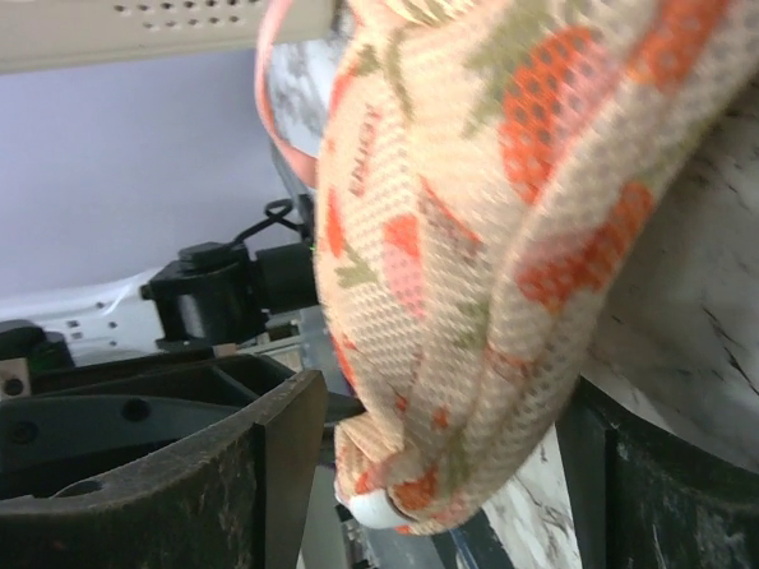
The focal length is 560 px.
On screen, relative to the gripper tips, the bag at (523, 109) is higher.
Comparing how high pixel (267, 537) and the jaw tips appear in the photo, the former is lower.
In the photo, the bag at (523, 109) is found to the right of the gripper.
